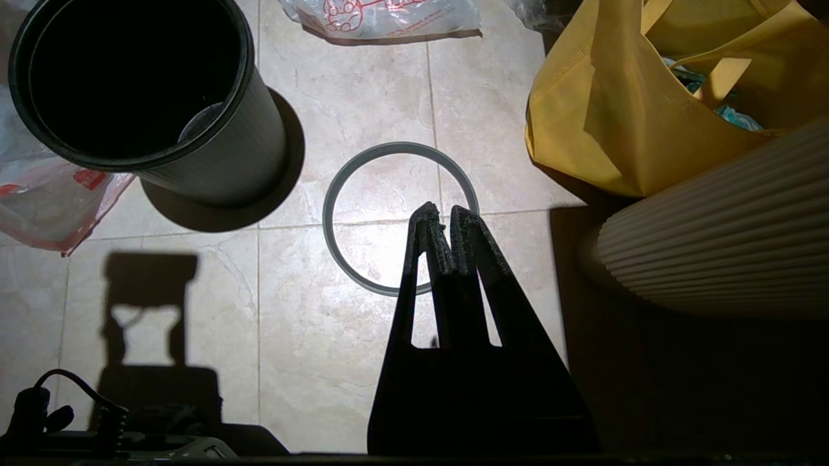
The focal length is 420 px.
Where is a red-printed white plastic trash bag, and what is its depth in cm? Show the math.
Pixel: (340, 18)
Opposite edges: (293, 19), (479, 19)
Apparent span = 479 - 293 = 186 px
True span ~ 33.2 cm
Depth = focal length * true span / apparent span = 420 * 33.2 / 186 = 75.0 cm
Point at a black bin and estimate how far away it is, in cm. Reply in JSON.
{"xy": [142, 96], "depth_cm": 60.7}
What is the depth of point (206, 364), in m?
0.639
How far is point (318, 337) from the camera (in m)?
0.650
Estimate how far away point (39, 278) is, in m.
0.660
